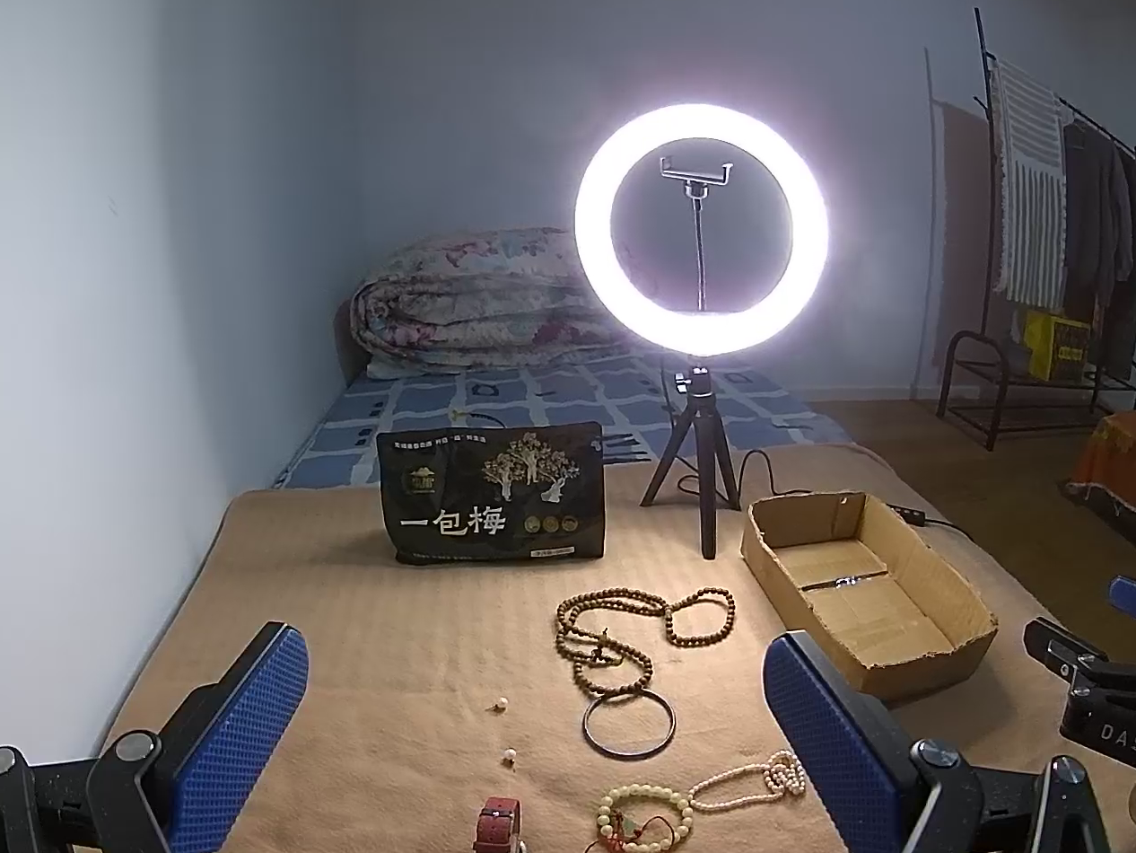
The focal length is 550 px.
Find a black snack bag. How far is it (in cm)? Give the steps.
Position in the image: (493, 505)
Endpoints: (381, 499), (604, 489)
Size in the image = sqrt((604 - 381)^2 + (499 - 489)^2) = 223 px
Real size: about 23.6 cm
Distance = focal length * real size / size in the image = 550 * 23.6 / 223 = 58.2 cm
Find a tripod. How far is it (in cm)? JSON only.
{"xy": [701, 232], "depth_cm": 49.1}
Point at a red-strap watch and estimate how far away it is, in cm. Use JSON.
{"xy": [499, 842], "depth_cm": 26.1}
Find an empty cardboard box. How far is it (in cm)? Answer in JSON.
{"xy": [860, 591], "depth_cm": 48.8}
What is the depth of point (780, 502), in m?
0.557
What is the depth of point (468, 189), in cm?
156.8
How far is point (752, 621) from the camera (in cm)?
47.9
